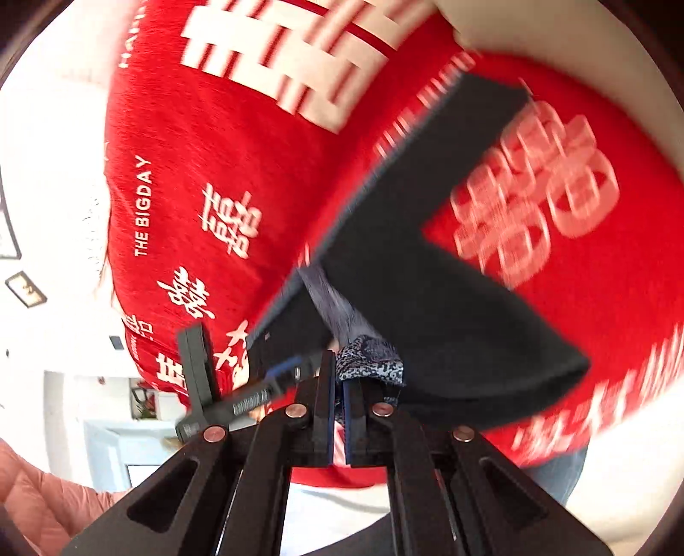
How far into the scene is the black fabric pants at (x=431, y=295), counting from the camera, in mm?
300 mm

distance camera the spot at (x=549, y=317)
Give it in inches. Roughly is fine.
7 in

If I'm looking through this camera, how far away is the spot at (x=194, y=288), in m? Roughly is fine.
0.71 m

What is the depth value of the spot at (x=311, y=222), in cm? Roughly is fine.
56 cm

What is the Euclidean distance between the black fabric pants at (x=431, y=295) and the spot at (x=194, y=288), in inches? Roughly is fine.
26 in

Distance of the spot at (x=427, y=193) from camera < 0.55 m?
yes

